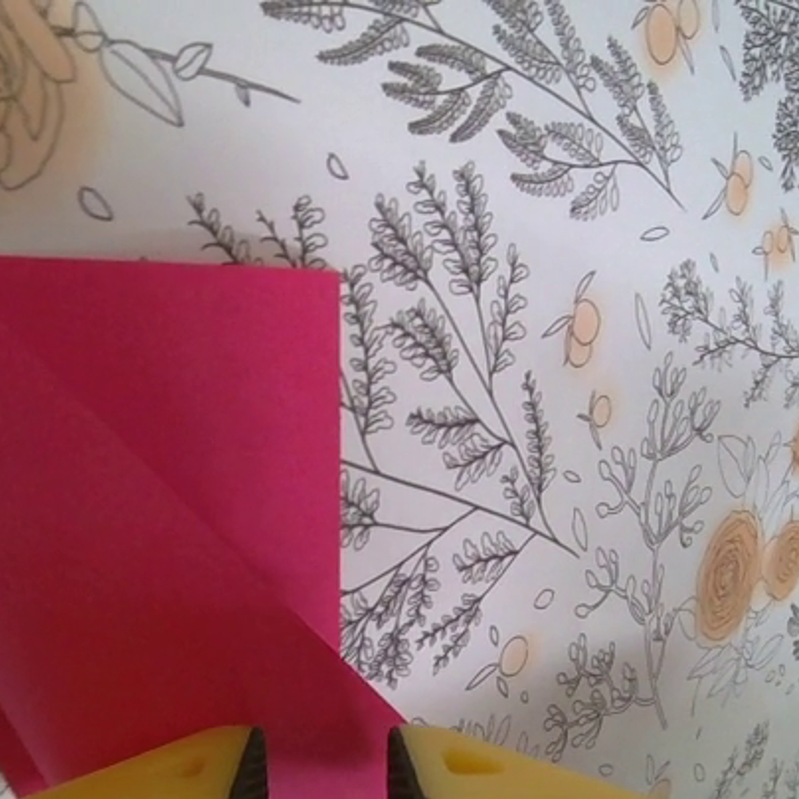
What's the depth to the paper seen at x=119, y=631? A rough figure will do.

9 cm

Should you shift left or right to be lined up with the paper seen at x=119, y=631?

Left

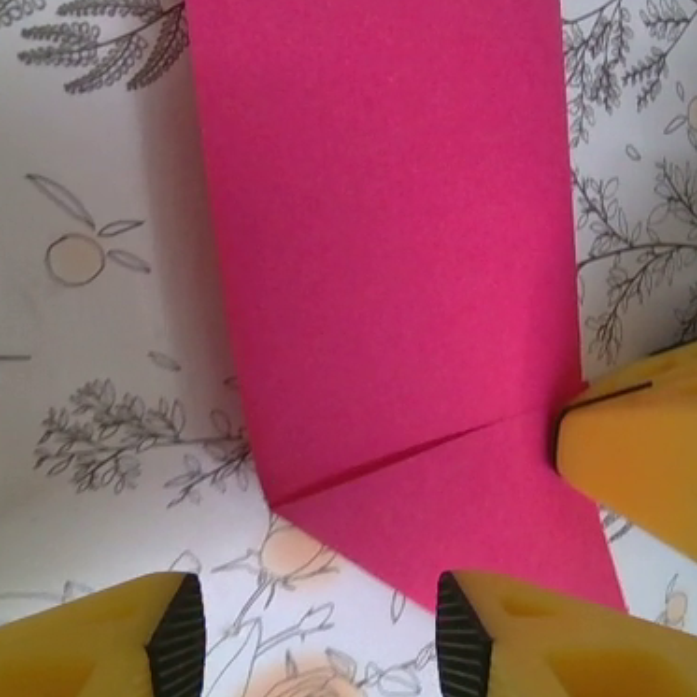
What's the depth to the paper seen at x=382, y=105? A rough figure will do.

13 cm

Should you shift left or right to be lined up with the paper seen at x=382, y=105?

Right

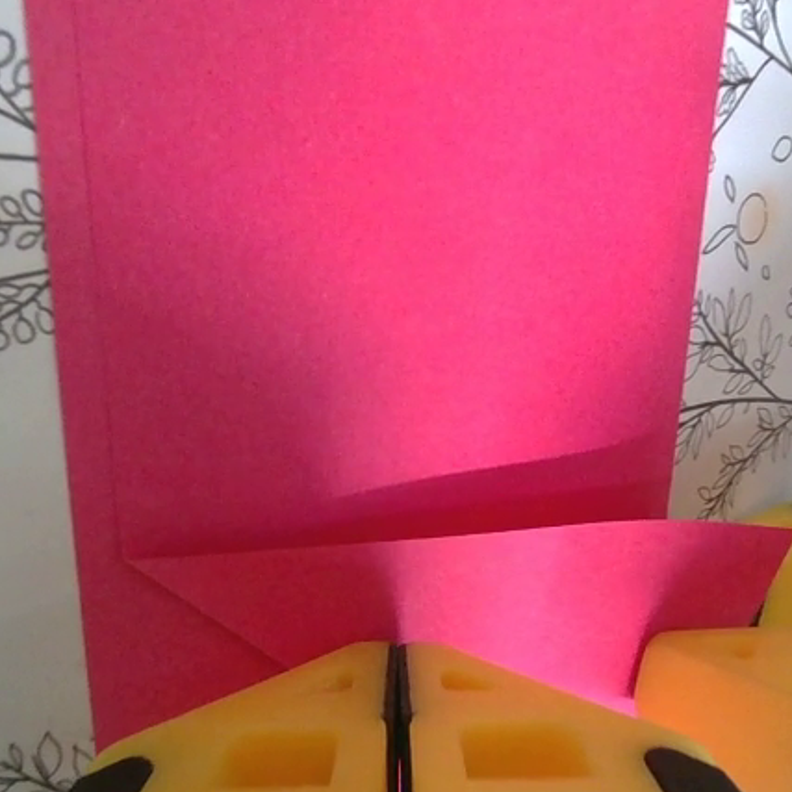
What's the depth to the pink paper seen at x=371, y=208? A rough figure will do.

8 cm

